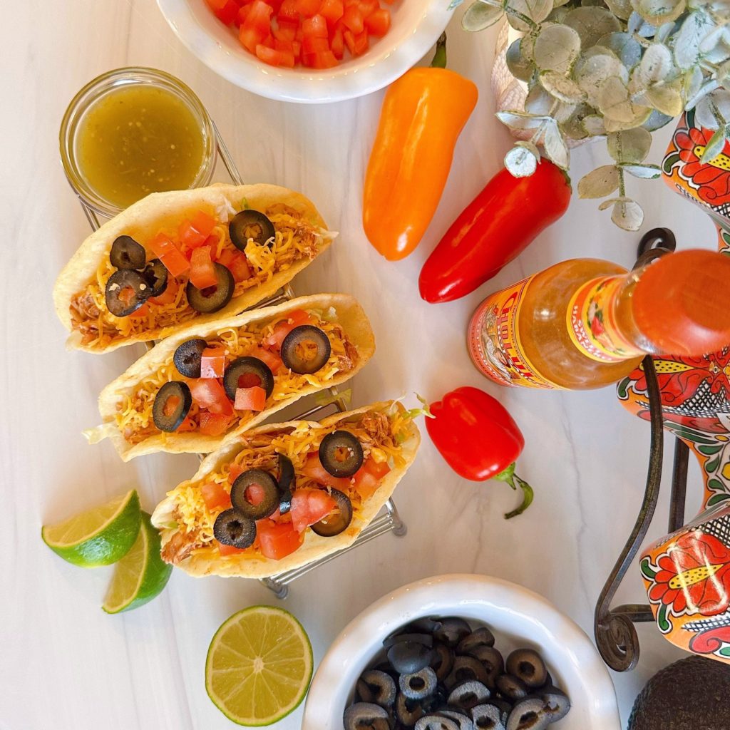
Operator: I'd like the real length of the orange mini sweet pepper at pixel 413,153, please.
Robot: 10.2 centimeters
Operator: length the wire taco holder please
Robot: 20.2 centimeters
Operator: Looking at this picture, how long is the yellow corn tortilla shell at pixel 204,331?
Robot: 12.8 centimeters
